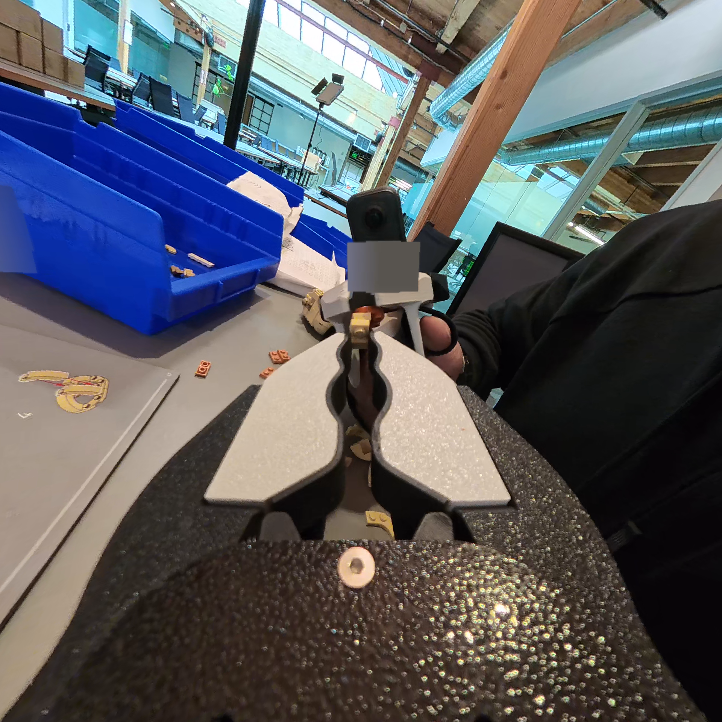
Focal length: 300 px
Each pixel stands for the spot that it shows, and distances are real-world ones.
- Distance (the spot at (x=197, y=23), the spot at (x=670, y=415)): 759.5 cm
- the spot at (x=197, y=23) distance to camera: 479.3 cm
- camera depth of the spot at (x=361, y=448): 24.3 cm
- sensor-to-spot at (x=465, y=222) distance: 418.8 cm
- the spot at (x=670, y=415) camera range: 19.8 cm
